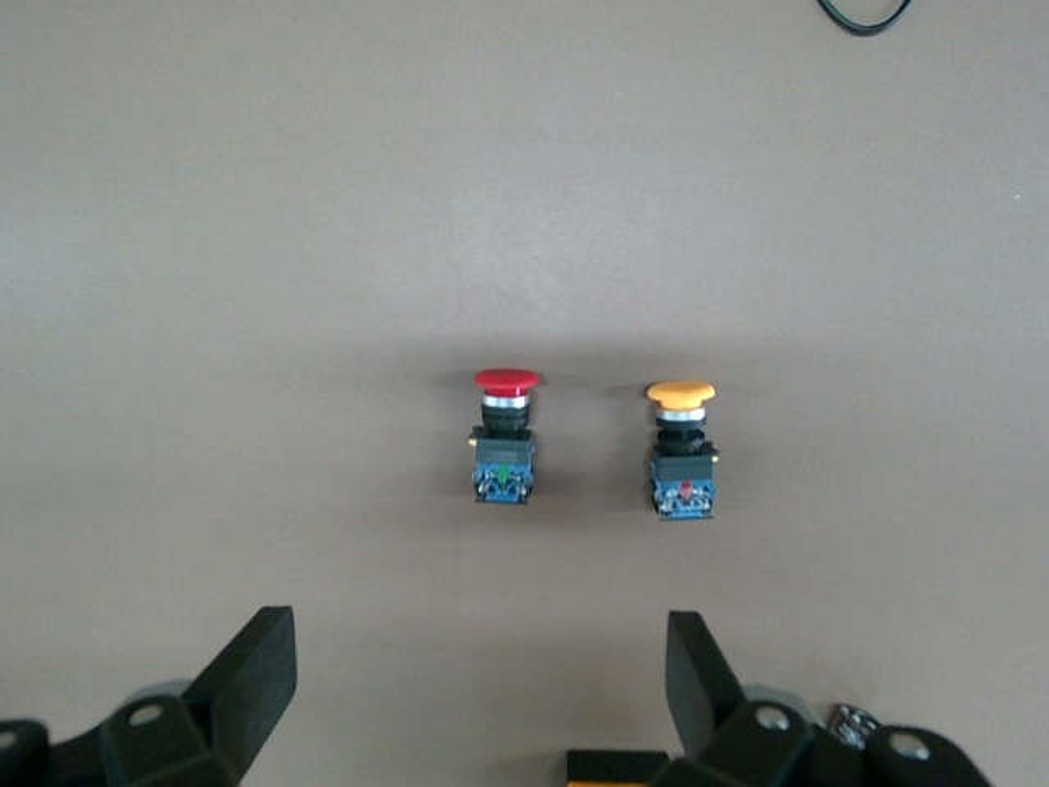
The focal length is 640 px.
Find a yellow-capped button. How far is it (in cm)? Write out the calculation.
Pixel: (676, 394)
Endpoints: (648, 395), (713, 395)
Size in pixels = 713 − 648 = 65 px
Physical size ≈ 3.7 cm
Distance = focal length × physical size ÷ size in pixels = 640 × 3.7 ÷ 65 = 36.4 cm
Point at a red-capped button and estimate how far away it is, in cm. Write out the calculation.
Pixel: (508, 384)
Endpoints: (477, 383), (536, 383)
Size in pixels = 536 − 477 = 59 px
Physical size ≈ 3.4 cm
Distance = focal length × physical size ÷ size in pixels = 640 × 3.4 ÷ 59 = 36.9 cm
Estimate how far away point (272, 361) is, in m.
0.40
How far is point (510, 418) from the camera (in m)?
0.38
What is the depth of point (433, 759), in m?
0.44
